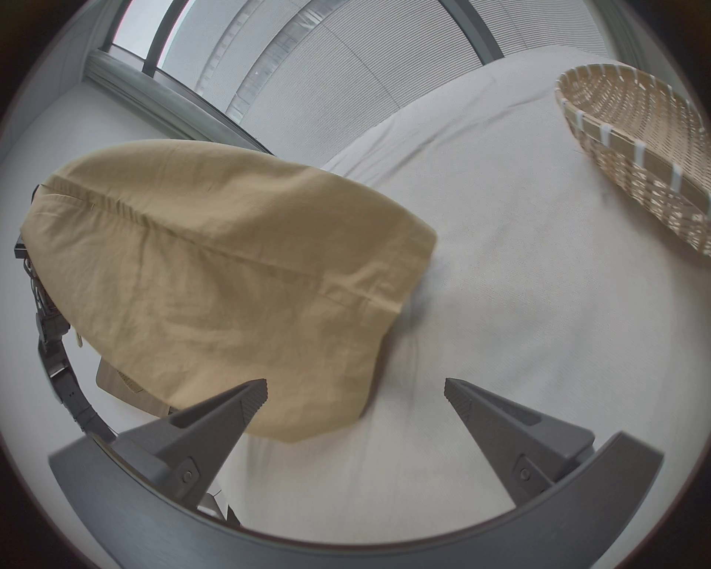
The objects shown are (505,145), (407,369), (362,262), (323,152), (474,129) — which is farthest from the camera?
(323,152)

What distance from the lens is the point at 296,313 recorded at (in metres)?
0.13

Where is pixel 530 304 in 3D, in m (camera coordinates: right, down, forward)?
(0.131, 0.014, 0.112)

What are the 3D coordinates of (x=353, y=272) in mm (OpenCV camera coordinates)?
(-1, -9, 132)

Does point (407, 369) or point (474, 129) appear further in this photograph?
point (474, 129)

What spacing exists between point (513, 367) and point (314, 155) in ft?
4.72

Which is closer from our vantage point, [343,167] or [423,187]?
[423,187]

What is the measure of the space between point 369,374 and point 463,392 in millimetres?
86

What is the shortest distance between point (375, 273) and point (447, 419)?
0.12m

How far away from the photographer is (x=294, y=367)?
0.14 m

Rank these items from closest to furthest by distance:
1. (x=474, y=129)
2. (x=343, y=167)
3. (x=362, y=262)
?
(x=362, y=262) → (x=474, y=129) → (x=343, y=167)

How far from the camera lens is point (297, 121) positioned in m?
0.95

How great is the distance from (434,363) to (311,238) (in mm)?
136

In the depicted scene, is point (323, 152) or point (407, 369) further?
point (323, 152)

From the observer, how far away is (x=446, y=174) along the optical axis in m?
0.25

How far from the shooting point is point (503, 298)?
129 millimetres

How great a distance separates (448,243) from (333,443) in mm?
246

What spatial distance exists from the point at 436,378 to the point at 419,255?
98mm

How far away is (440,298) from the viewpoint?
0.17m

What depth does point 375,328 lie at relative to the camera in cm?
13.5

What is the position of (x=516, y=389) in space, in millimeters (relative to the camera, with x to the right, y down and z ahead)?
(107, 69, 94)

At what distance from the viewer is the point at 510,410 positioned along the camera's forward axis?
0.160ft

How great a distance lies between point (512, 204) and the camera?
156 mm
